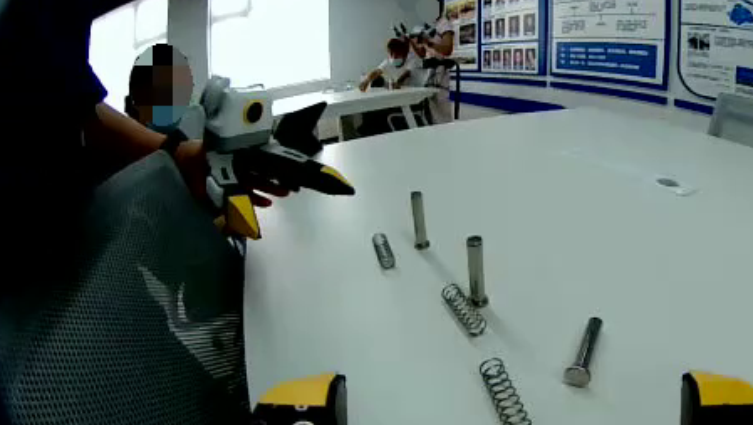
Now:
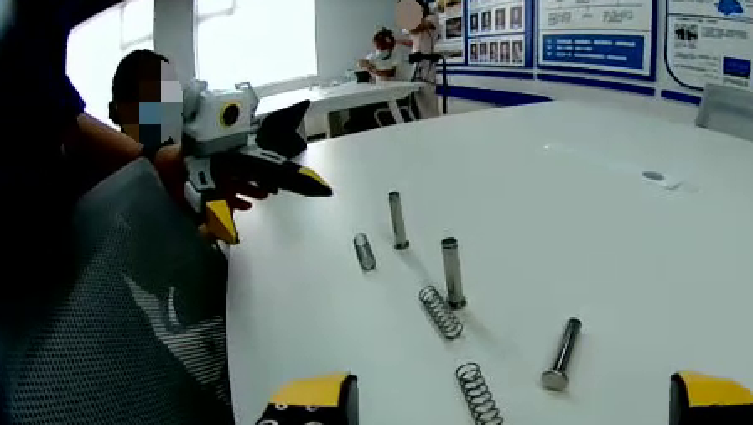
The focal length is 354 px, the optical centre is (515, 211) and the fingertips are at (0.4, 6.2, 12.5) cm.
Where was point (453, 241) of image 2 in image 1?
[478, 239]
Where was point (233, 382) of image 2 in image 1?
[250, 377]
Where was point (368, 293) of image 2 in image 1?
[387, 291]
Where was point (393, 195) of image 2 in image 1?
[415, 195]
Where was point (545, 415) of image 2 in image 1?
[567, 411]
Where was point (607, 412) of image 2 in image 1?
[627, 408]
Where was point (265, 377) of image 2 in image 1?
[277, 373]
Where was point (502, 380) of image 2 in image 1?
[525, 376]
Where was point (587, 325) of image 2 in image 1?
[607, 324]
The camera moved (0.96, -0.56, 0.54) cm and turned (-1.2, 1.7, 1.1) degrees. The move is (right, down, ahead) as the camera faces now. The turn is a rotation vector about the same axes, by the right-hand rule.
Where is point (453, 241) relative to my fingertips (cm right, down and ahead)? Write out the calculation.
In image 1: (478, 239)
Lens distortion: small
Corrected for the turn = (478, 239) rotated by (1.2, -1.7, -1.1) degrees = (468, 232)
Parallax in x = 468 − 453 = 15 px
Pixels from centre = 468 − 515 = -47 px
Depth = (focal length × move right − pixels from centre × move ahead) ÷ parallax = (354 × 0.96 − (-47) × 0.54) ÷ 15 = (339.84 − (-25.38)) ÷ 15 = 365.22 ÷ 15 = 24.3 cm
Right of the camera = (x − centre x) × depth ÷ focal length = (453 − 515) × 24.3 ÷ 354 = -4.3 cm
Down from the camera = (y − centre y) × depth ÷ focal length = (241 − 211) × 24.3 ÷ 354 = 2.1 cm
Offset = (right, down, depth) − fingertips = (-4.3, 2.1, 24.3) − (0.4, 6.2, 12.5) = (-4.7, -4.1, 11.8) cm
Between the fingers? no
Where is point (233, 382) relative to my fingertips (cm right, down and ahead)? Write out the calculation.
In image 1: (250, 377)
Lens distortion: too large to triangulate
Depth ≈ 17.0 cm
Right of the camera ≈ -20.0 cm
Down from the camera ≈ 12.1 cm
Offset = (right, down, depth) − fingertips = (-20.0, 12.1, 17.0) − (0.4, 6.2, 12.5) = (-20.4, 5.9, 4.5) cm
Between the fingers? no
